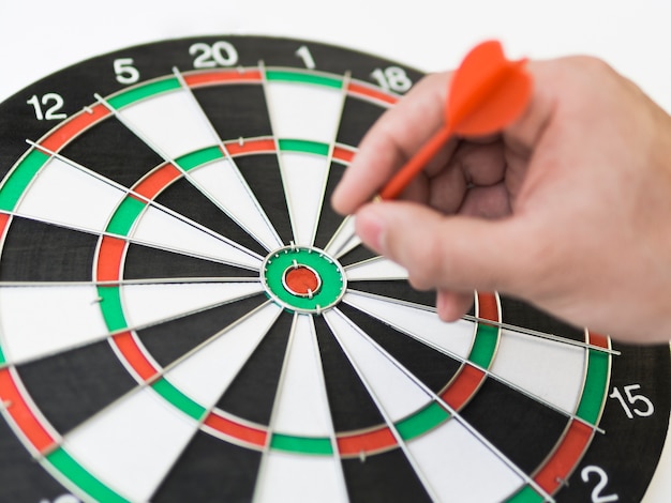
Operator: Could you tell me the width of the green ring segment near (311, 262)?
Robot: ~0.040 m
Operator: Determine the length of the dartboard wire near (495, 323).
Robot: ~0.129 m
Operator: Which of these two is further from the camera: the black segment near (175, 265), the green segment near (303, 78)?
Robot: the green segment
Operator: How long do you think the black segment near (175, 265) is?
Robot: ~0.059 m
